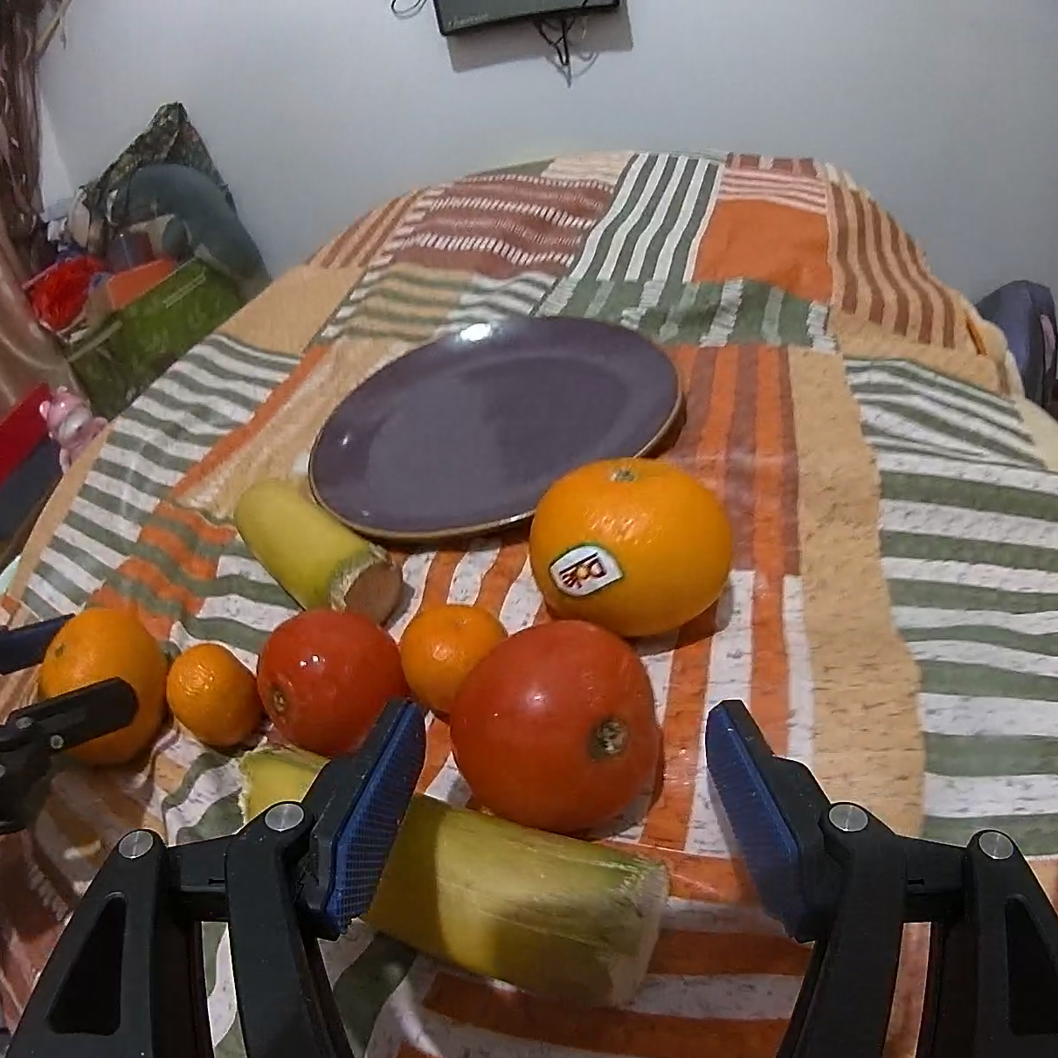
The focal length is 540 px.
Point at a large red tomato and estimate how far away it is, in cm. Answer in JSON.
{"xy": [556, 731], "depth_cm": 10.8}
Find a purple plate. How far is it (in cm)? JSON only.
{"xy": [458, 435], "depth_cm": 26.9}
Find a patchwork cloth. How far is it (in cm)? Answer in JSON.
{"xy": [938, 620], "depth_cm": 15.5}
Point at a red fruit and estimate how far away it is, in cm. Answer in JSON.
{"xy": [327, 668], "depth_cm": 13.7}
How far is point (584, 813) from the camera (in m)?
0.110
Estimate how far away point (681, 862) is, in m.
0.114
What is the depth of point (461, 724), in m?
0.119
